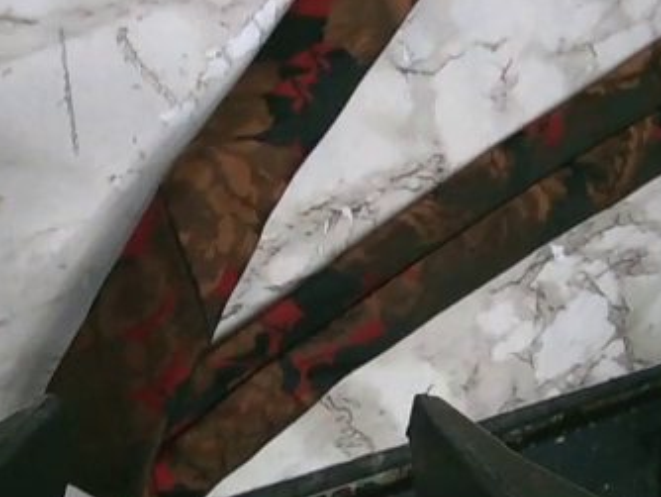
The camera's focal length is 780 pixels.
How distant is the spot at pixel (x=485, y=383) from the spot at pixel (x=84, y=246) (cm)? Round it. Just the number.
20

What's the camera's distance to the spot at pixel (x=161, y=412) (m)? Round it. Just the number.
0.21

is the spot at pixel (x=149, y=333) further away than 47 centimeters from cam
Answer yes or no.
No.

